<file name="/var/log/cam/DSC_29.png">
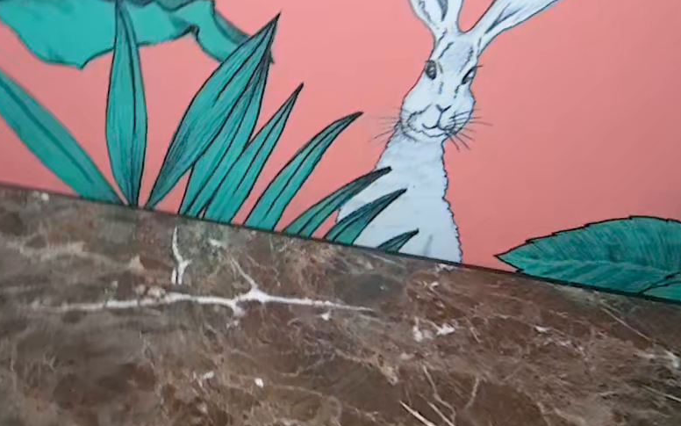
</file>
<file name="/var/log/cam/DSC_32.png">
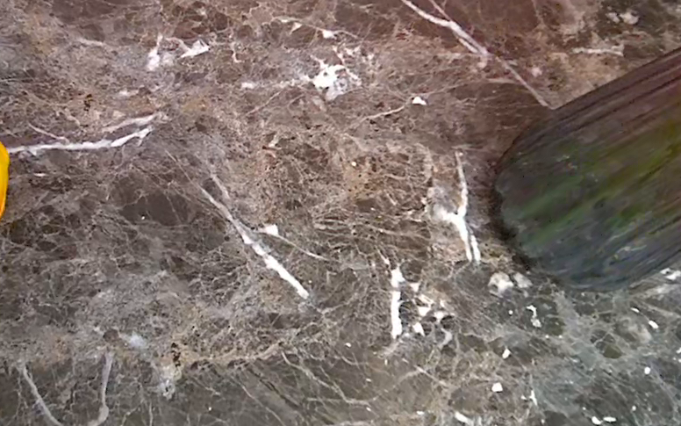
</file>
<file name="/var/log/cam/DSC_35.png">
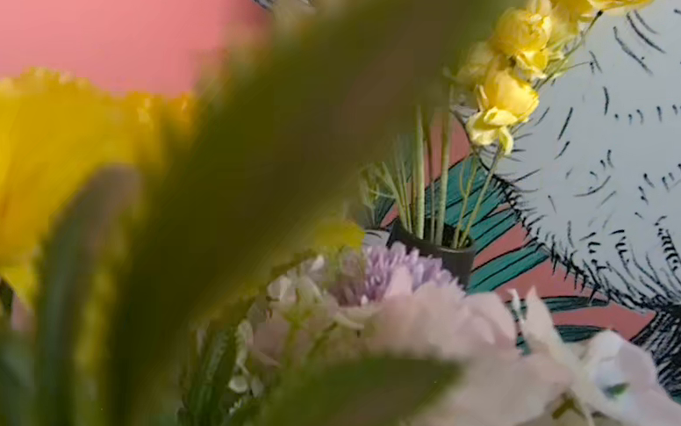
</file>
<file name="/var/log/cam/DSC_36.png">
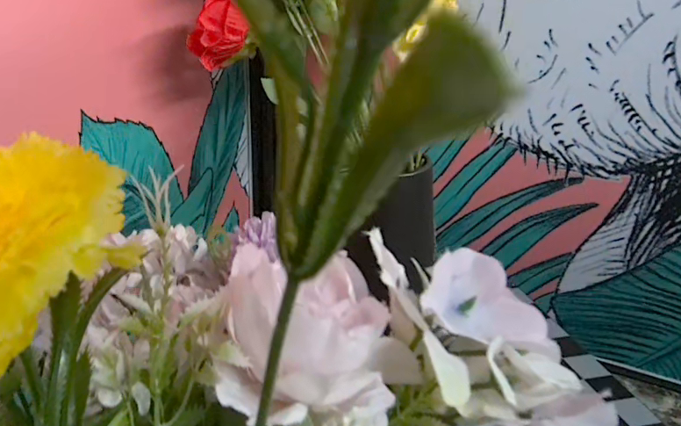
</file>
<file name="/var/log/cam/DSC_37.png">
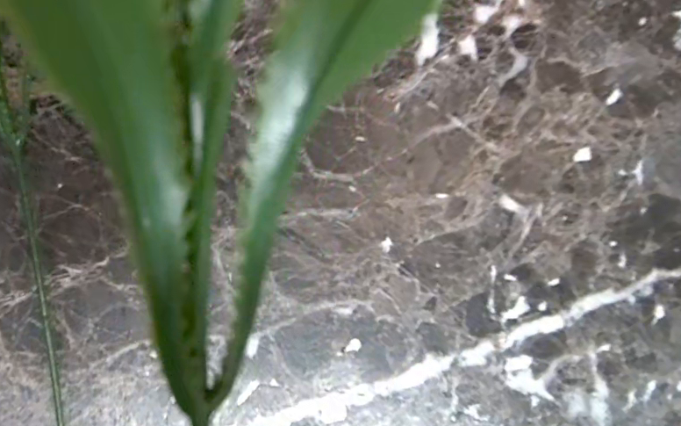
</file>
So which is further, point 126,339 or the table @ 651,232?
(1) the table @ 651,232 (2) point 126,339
(1)
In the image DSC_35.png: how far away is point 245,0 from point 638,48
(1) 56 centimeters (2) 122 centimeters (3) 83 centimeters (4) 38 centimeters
(4)
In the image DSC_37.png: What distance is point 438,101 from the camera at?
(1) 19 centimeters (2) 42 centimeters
(1)
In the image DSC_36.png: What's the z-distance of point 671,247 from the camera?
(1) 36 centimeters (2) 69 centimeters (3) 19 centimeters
(2)
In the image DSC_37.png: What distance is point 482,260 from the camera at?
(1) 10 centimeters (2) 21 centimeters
(2)
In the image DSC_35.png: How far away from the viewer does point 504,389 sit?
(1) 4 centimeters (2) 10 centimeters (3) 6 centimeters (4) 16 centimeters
(4)
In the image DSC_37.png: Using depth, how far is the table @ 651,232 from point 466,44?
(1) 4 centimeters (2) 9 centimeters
(2)
